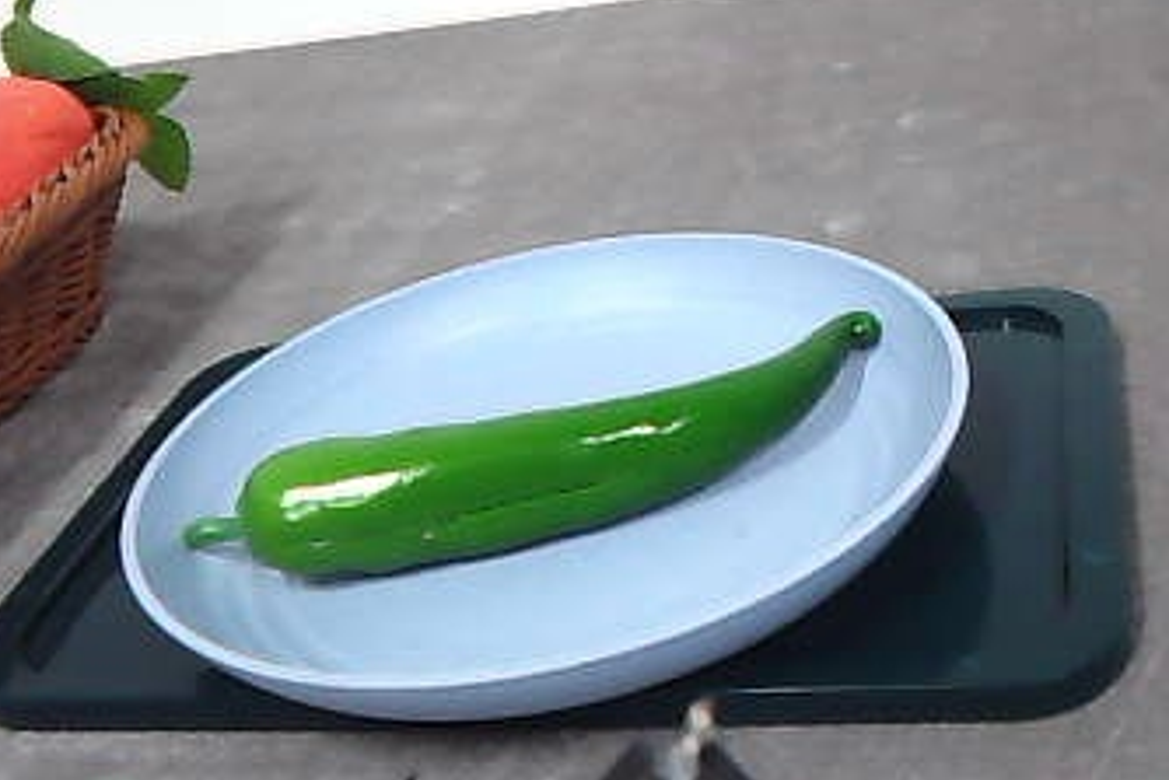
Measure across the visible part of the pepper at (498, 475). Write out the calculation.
Physical span ≈ 15.2 cm
Edge pixels: (197, 548), (816, 399)
Span in the image = √((816 − 197)² + (548 − 399)²) = 637 px
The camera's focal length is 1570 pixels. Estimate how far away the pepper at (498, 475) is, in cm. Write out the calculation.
Depth = focal length × physical span ÷ span in the image = 1570 × 15.2 ÷ 637 = 37.5 cm
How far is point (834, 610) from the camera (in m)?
0.33
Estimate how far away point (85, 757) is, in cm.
34.8
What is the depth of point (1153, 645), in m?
0.31
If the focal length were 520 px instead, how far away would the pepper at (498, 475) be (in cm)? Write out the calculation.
Depth = focal length × physical span ÷ span in the image = 520 × 15.2 ÷ 637 = 12.4 cm
